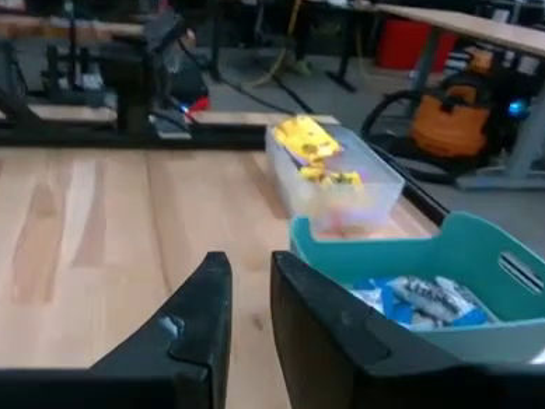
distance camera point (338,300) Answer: 8 centimeters.
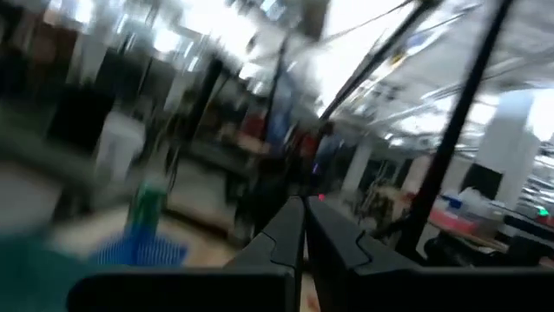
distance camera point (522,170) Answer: 284 centimeters.
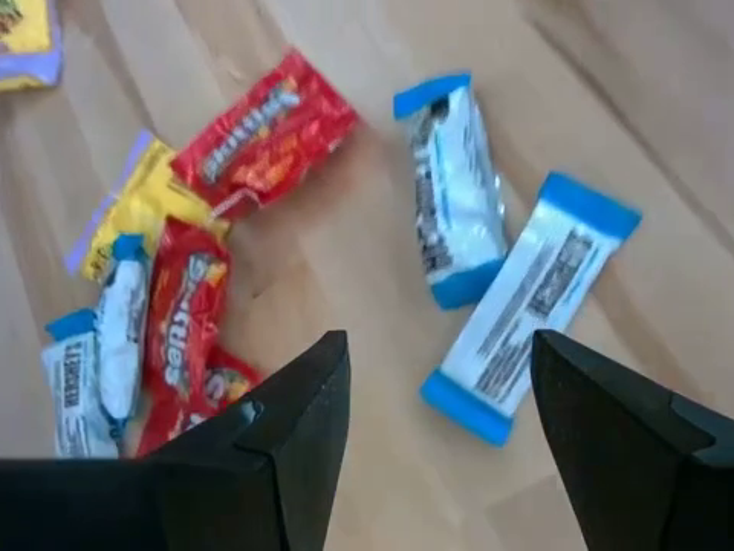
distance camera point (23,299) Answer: 31 centimeters.
